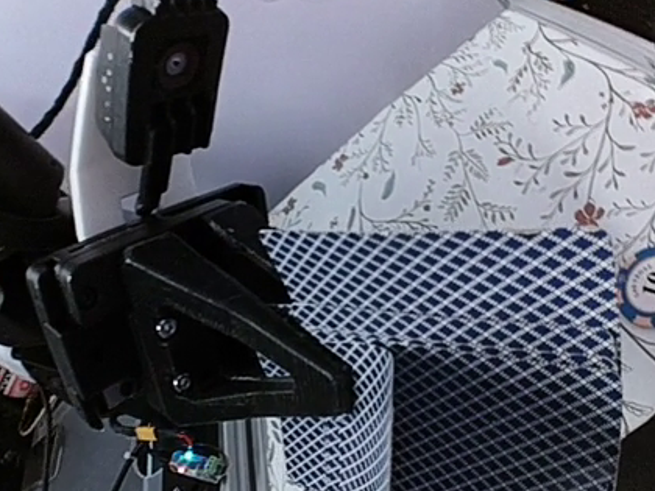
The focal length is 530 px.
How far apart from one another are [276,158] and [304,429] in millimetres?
415

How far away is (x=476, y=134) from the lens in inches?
13.65

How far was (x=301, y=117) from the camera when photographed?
1.693 ft

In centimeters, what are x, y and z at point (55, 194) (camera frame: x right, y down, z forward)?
(-11.9, -2.3, 21.2)

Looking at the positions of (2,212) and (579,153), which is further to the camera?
(579,153)

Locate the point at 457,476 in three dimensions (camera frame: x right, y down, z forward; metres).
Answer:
(0.027, 0.050, 0.105)

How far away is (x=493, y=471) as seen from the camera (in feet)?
0.325

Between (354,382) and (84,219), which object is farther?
(84,219)

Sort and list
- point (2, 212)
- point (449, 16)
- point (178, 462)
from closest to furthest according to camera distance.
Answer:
point (2, 212) < point (178, 462) < point (449, 16)

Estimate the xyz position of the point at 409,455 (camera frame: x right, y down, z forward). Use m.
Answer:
(0.018, 0.048, 0.113)

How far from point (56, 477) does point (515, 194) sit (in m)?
0.670

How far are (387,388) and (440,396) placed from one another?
1.5 centimetres

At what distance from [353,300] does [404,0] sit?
41.1 centimetres

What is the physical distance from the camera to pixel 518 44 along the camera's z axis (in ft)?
1.194

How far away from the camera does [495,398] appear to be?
0.097 m

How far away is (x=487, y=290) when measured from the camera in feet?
0.304

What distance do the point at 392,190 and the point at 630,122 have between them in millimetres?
178

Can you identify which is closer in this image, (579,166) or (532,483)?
(532,483)

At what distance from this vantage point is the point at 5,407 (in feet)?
6.700

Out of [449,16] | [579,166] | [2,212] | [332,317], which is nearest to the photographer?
[332,317]

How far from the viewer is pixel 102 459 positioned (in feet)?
1.710

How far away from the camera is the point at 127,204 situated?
0.590ft

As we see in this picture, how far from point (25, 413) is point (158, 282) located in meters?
0.815
